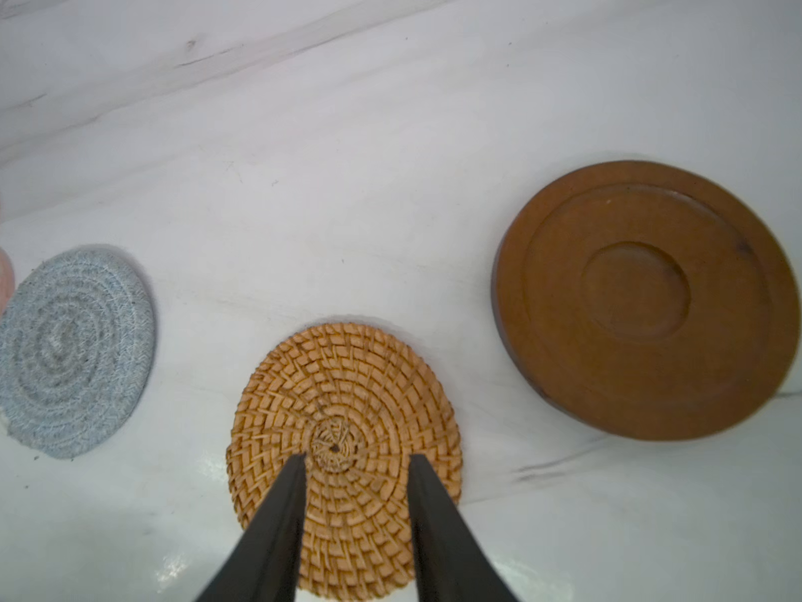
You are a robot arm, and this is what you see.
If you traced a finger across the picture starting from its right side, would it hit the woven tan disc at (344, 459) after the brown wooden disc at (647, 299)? yes
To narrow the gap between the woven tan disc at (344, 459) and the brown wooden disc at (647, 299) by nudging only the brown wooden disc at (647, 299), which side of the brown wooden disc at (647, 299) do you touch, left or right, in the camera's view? right
